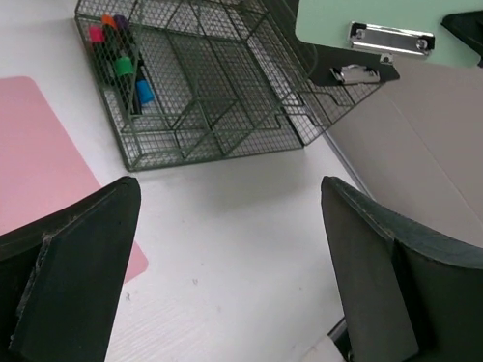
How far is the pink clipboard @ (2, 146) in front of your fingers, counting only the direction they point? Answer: 192 millimetres
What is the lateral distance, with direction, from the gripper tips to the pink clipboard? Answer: left by 277 millimetres
